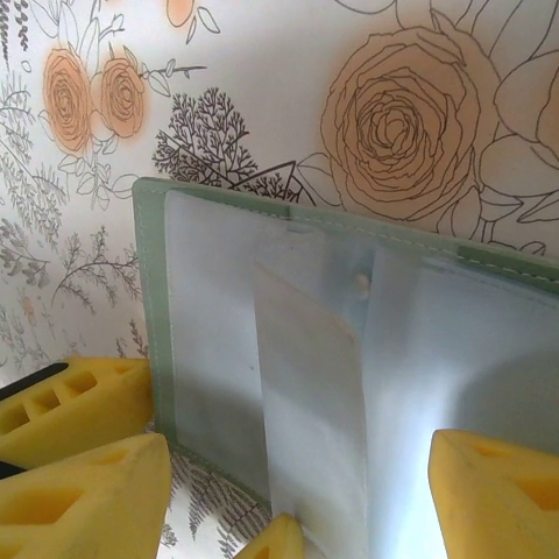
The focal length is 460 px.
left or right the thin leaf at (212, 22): Left
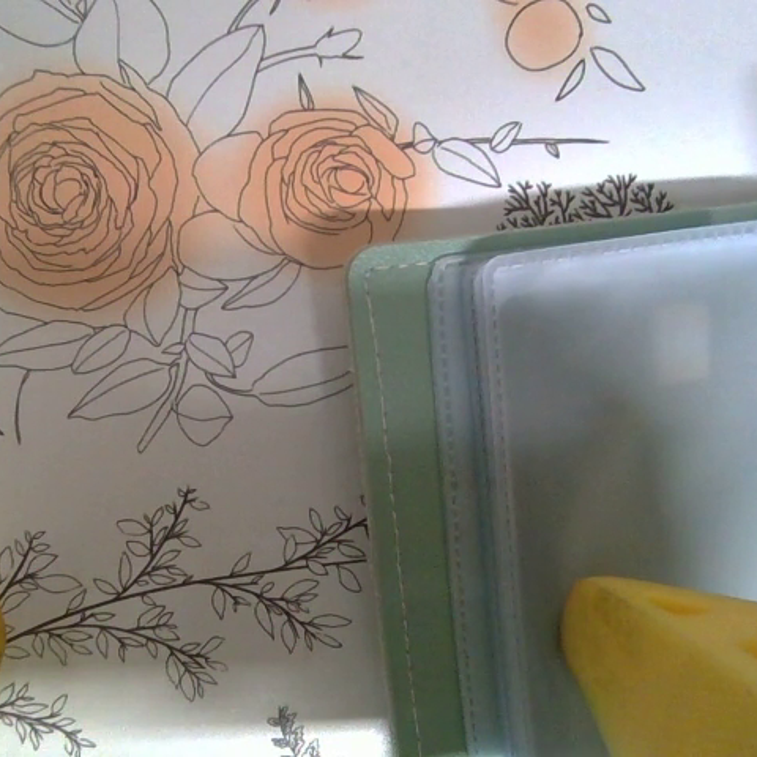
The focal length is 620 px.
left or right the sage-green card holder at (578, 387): Right
